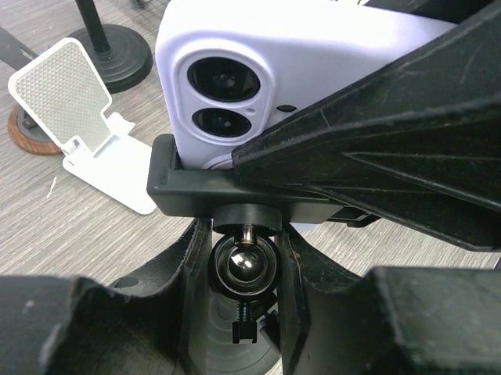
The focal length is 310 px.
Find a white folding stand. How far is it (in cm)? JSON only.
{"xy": [59, 89], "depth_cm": 23.3}
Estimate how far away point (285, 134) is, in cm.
7.8
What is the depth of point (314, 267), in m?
0.088
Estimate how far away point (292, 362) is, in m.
0.095
